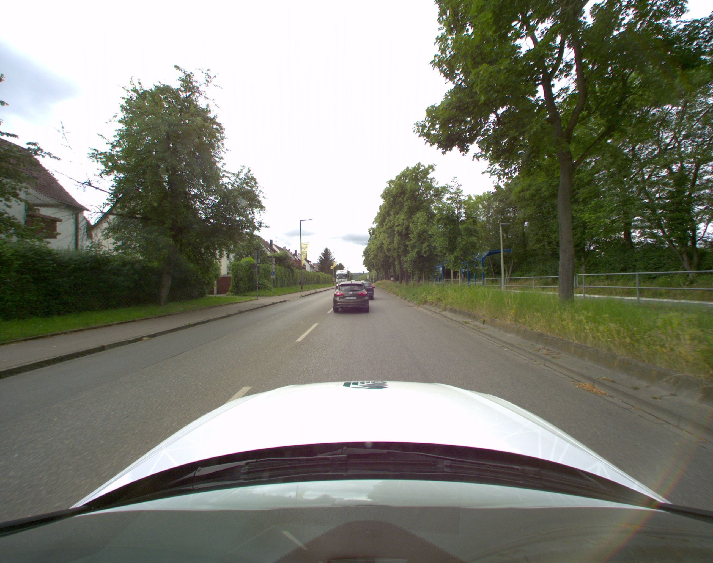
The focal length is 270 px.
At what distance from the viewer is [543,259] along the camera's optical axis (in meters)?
31.3

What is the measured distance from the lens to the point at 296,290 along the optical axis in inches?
1508

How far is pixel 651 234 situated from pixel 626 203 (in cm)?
265

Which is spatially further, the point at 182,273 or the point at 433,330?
the point at 182,273

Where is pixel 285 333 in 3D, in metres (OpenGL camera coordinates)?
(-2.28, -1.58, -8.03)

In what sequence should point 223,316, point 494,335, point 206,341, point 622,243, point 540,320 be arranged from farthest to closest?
point 622,243
point 223,316
point 206,341
point 494,335
point 540,320

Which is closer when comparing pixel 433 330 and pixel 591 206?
pixel 433 330

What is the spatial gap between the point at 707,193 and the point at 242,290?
36656 millimetres

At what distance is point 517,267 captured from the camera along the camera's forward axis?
3705cm

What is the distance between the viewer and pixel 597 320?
4.71 metres

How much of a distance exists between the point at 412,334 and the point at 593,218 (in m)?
21.3

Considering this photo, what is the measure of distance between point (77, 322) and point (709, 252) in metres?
32.1

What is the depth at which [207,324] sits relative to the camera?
35.6 feet

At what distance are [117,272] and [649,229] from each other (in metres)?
31.2

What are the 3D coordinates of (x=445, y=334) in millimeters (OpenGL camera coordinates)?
(2401, -1532, -7602)

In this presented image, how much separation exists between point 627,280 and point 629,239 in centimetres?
336

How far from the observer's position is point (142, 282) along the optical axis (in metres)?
15.1

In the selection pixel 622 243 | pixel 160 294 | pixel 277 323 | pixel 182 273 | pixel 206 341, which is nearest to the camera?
pixel 206 341

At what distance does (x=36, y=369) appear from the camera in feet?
17.6

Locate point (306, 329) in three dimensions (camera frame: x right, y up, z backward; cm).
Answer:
(-178, -157, -857)

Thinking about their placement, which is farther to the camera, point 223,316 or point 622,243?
point 622,243

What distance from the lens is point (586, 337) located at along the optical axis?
4.68 metres

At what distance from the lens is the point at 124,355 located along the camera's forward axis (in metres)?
6.12
